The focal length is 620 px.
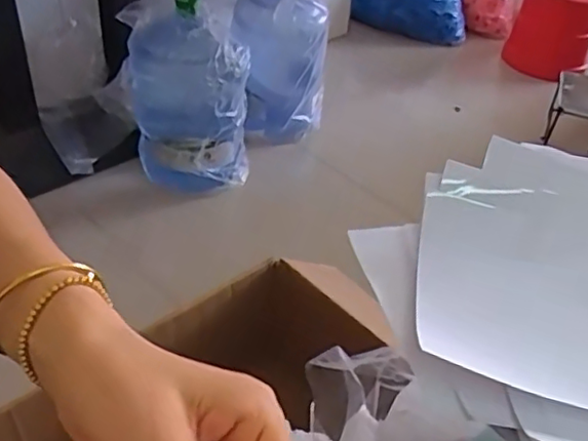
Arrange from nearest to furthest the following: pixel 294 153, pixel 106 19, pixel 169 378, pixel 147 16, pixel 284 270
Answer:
pixel 169 378 → pixel 284 270 → pixel 147 16 → pixel 106 19 → pixel 294 153

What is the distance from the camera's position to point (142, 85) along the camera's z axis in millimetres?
1418

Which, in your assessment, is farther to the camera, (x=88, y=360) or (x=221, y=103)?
(x=221, y=103)

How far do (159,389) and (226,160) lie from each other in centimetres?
128.6

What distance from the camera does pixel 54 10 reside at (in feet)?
5.227

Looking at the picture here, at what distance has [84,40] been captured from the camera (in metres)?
1.615

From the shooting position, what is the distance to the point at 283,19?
1.594 meters

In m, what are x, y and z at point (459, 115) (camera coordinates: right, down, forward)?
(0.574, -0.365, 2.117)

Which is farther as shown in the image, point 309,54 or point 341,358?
point 309,54

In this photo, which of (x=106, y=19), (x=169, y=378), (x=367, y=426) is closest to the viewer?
(x=169, y=378)

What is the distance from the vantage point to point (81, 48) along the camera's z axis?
1.619 metres

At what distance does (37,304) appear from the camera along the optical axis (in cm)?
29.3

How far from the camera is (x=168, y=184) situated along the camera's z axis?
158.2cm

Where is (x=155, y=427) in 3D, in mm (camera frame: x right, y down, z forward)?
(-48, 73, 228)

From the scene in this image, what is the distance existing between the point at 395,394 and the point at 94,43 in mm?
1275

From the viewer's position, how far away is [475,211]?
0.362m

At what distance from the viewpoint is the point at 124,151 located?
5.385 ft

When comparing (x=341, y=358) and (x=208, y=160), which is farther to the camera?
(x=208, y=160)

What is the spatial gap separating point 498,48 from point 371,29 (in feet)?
1.666

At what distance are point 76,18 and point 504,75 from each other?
145.7cm

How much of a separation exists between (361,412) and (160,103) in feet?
3.162

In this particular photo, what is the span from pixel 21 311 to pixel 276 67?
4.693ft

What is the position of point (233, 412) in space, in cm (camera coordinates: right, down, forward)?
(-2.3, 7.3, 24.5)
